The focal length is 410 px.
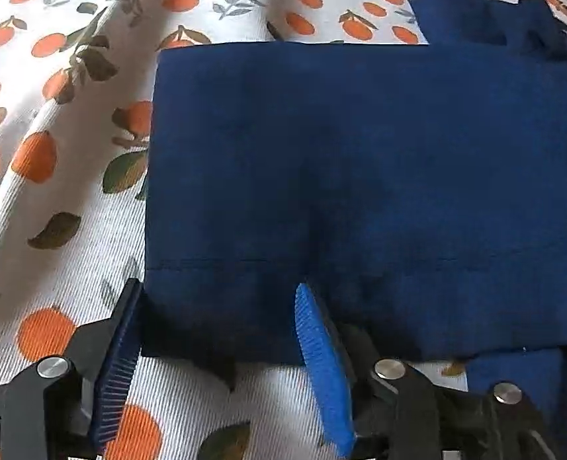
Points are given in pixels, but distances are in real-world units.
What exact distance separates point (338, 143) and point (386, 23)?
0.164 meters

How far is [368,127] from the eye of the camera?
156mm

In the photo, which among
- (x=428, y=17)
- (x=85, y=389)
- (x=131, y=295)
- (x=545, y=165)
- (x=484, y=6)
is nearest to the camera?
(x=85, y=389)

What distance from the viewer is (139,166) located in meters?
0.155

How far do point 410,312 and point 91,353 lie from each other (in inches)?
4.01

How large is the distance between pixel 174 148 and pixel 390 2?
9.34 inches

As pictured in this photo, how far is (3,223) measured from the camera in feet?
0.389

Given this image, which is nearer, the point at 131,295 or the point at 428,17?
the point at 131,295

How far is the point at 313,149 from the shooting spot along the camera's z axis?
150mm

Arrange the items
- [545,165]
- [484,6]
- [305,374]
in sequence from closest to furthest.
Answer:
1. [305,374]
2. [545,165]
3. [484,6]

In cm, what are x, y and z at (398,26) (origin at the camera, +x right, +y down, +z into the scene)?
(8.8, -14.3, 26.0)

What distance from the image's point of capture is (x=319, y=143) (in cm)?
15.1

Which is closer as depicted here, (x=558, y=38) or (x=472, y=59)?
(x=472, y=59)

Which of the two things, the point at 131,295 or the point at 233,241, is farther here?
the point at 233,241

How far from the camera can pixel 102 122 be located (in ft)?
0.520

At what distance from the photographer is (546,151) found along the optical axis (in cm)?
15.5

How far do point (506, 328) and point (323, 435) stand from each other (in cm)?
7.6

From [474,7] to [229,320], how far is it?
0.312 m

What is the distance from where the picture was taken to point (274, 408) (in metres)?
0.124

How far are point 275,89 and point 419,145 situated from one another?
63 mm

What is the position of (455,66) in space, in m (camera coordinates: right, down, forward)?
(0.087, -0.077, 0.176)

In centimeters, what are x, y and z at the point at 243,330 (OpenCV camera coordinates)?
(-1.2, 3.2, 12.5)

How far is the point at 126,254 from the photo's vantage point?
0.136 meters
